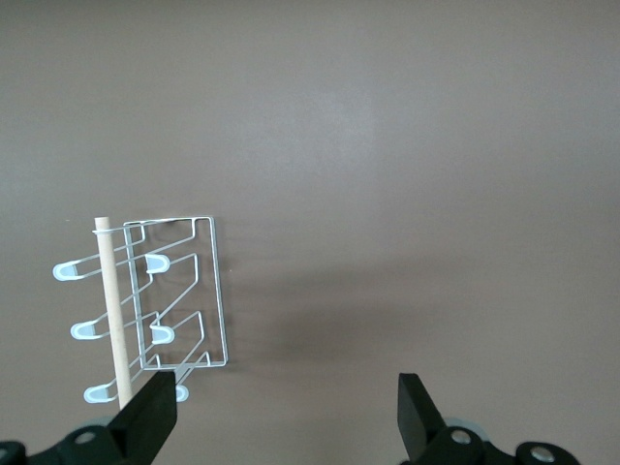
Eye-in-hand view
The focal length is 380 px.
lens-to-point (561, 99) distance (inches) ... 19.9
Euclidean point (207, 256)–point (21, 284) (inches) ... 11.7
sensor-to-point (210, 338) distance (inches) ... 22.5
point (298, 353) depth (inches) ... 22.3
